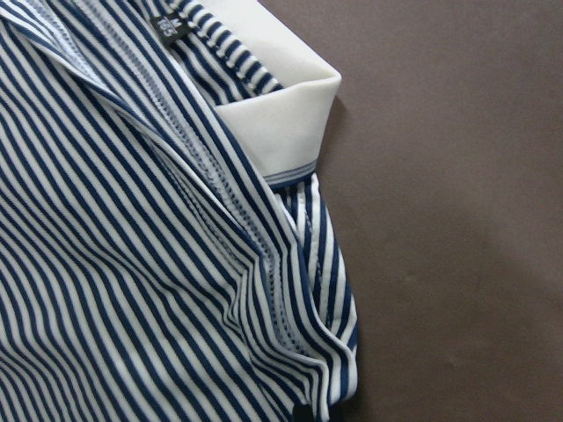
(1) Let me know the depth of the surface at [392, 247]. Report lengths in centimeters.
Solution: ~16.8 centimeters
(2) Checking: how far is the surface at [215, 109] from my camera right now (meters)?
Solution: ~0.183 meters
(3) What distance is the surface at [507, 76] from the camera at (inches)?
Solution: ~6.5 inches
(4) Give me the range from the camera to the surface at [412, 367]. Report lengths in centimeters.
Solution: ~16.2 centimeters
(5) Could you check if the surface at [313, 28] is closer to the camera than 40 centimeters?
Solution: Yes
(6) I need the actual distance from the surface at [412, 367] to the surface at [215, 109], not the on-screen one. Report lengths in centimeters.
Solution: ~13.7 centimeters
